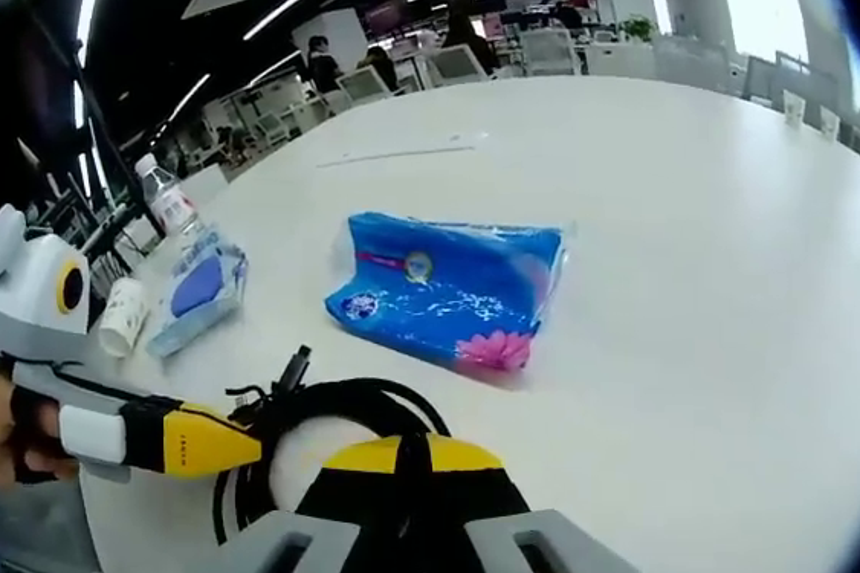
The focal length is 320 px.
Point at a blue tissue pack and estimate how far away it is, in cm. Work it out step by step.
Location: (445, 292)
Opposite edges: (422, 359), (460, 224)
Size in the image = √((460 − 422)² + (359 − 224)²) = 140 px
Real size ≈ 7.7 cm
Distance = focal length × real size / size in the image = 320 × 7.7 / 140 = 17.6 cm
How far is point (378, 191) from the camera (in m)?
0.332
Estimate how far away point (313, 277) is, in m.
0.247
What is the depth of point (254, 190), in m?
0.577
